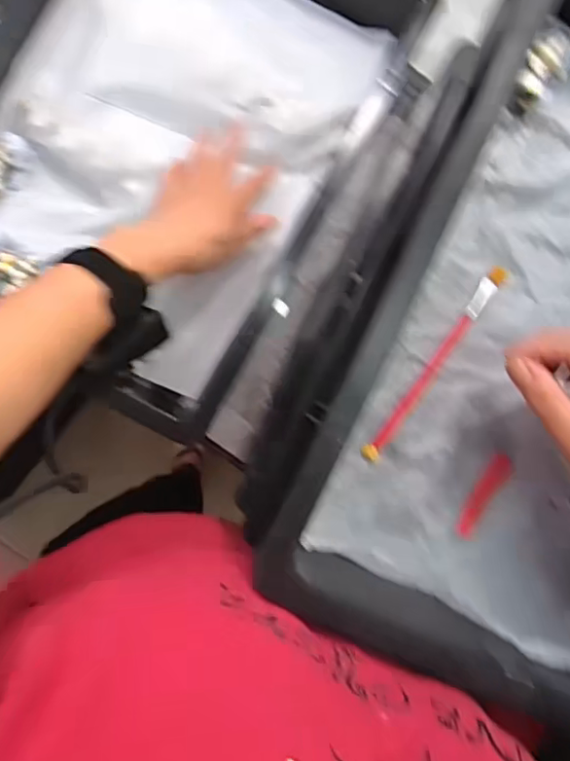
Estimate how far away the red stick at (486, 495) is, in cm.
39.8
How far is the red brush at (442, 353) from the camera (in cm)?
40.0
